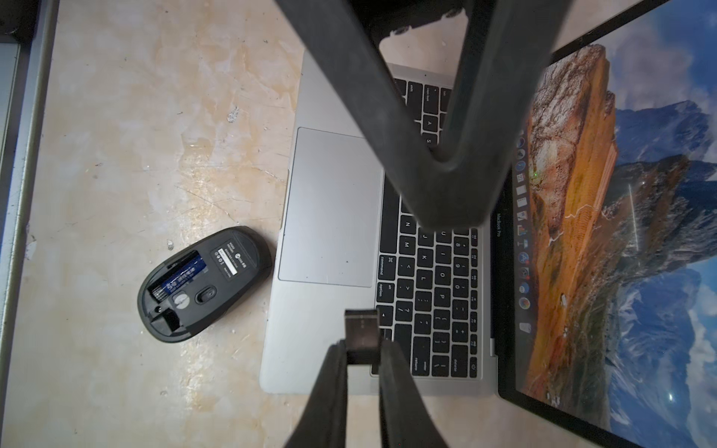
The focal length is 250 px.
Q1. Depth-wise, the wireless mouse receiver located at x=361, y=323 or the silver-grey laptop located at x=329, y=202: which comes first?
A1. wireless mouse receiver

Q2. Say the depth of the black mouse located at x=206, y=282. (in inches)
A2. 7.6

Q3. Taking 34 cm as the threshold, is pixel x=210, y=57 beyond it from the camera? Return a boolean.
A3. False

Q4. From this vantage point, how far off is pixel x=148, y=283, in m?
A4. 0.185

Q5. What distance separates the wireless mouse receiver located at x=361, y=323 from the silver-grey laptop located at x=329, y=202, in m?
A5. 0.160

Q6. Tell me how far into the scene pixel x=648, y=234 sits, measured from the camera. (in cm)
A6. 16.4

